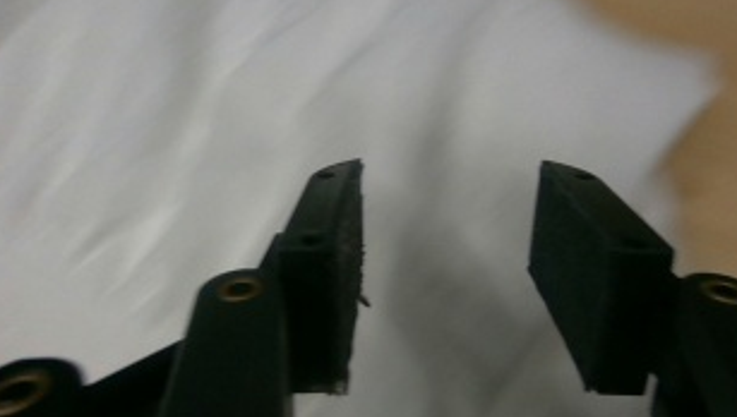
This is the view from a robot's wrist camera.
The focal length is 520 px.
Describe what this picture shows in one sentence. A black two-fingered gripper is open in front of a blurry, wrinkled white cloth, with a tan surface visible along the right side.
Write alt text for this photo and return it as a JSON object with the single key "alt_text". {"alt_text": "Two black gripper fingers held open in front of wrinkled white fabric, with a tan surface at the right."}
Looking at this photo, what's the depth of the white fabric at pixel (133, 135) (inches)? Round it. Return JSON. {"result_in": 8}
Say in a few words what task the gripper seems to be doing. Possibly handling or reaching for fabric
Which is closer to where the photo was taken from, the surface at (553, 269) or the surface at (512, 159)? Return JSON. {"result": "surface at (553, 269)"}
